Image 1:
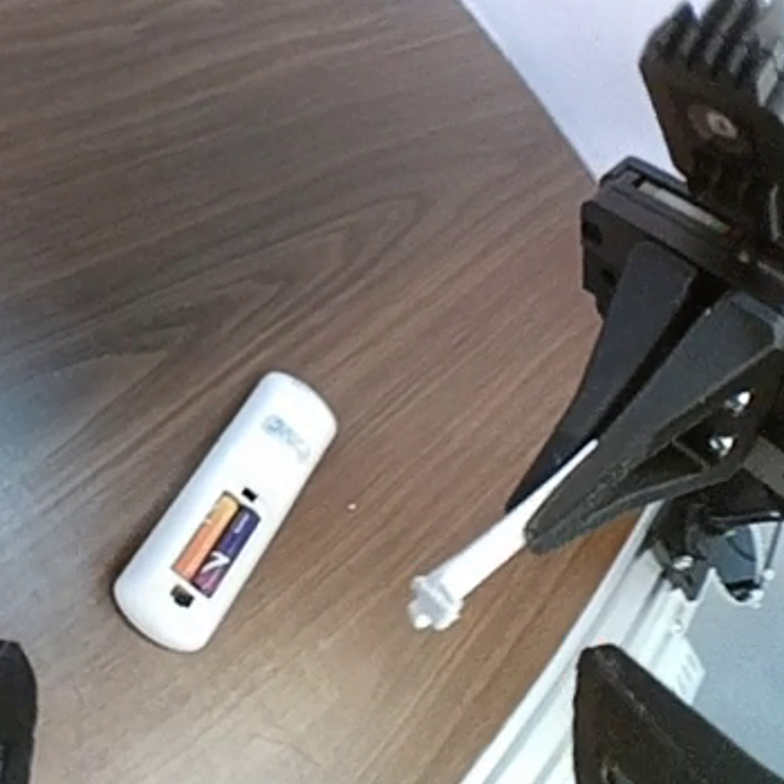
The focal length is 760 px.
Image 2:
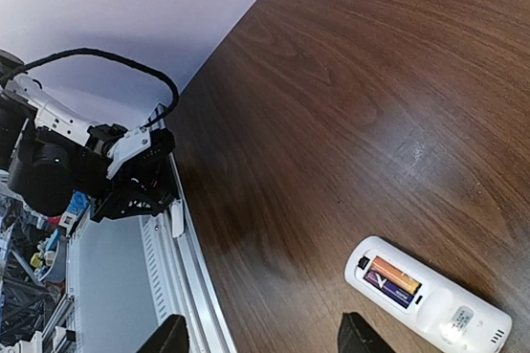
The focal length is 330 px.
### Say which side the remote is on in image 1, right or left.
Left

